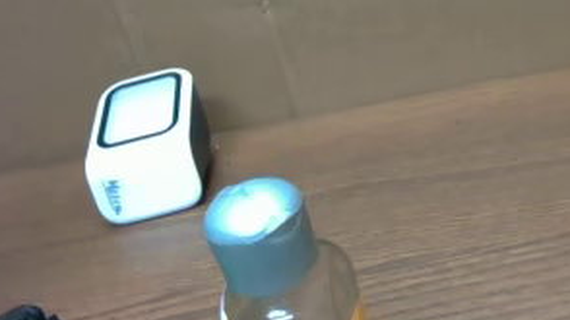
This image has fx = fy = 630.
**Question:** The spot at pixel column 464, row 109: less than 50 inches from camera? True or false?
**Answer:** True

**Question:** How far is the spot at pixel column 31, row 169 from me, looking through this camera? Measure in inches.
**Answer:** About 29.9 inches

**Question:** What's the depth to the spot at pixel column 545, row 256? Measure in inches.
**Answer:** About 14.4 inches

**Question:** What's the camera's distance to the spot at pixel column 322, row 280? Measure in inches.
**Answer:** About 8.1 inches

